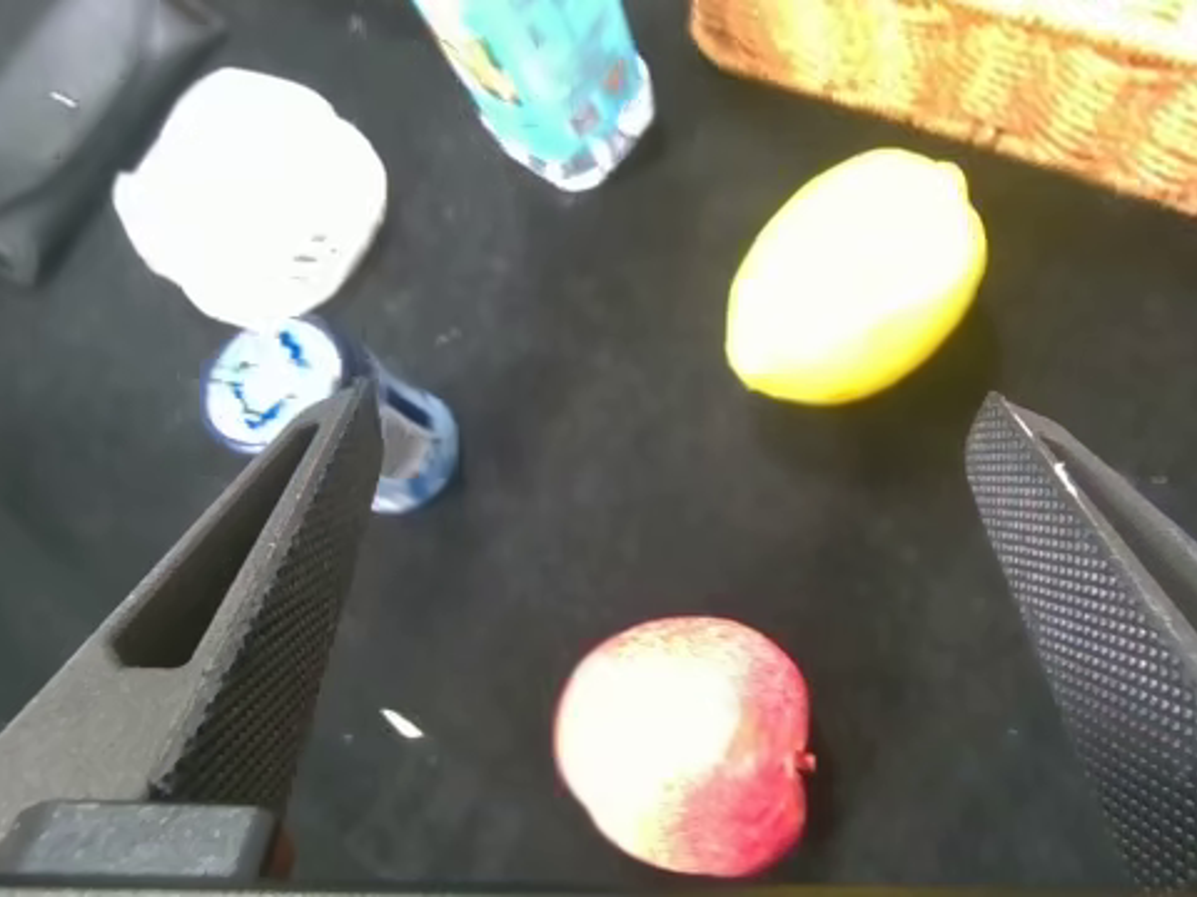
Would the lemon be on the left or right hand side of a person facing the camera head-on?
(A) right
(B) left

B

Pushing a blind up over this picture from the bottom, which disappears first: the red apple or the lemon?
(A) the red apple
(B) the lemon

A

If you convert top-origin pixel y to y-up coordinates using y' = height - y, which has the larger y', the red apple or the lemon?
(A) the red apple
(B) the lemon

B

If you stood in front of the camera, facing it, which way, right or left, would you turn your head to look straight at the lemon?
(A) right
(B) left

B

